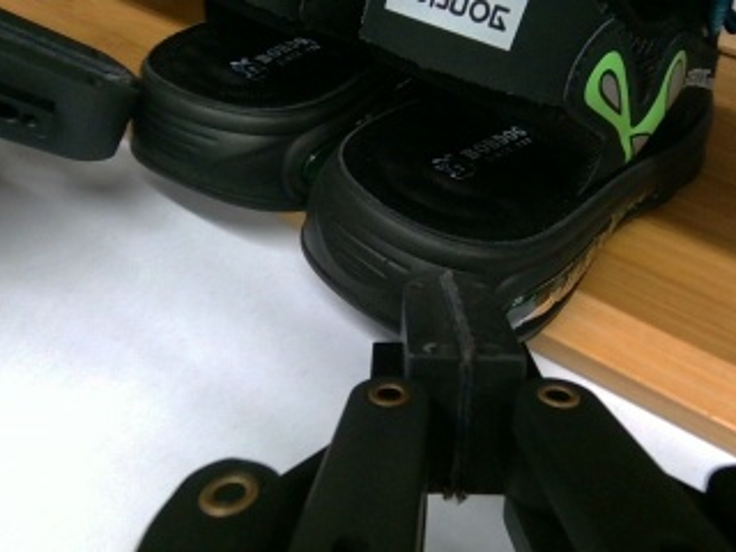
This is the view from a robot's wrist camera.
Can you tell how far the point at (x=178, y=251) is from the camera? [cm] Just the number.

16.3

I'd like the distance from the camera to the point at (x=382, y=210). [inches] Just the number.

4.5

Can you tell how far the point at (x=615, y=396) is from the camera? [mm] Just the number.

133

